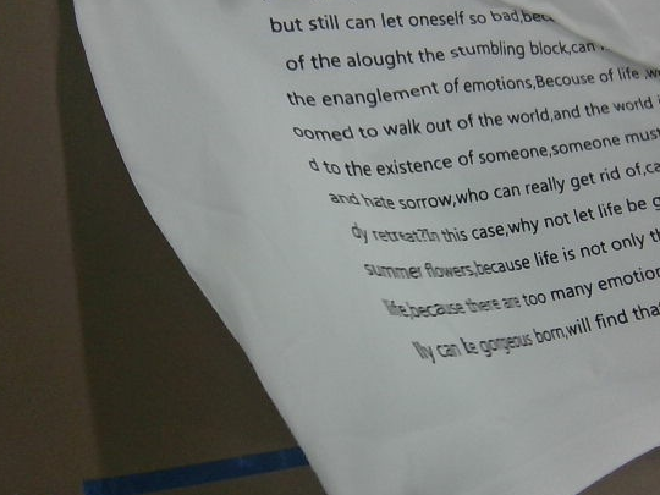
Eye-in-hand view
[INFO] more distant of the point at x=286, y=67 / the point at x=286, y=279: The point at x=286, y=67
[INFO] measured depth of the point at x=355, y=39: 294 mm
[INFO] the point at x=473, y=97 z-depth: 303 mm
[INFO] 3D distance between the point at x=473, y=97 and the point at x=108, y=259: 207 mm
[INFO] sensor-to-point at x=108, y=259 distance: 284 mm
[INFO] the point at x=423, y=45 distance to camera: 302 mm
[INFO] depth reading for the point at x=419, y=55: 300 mm
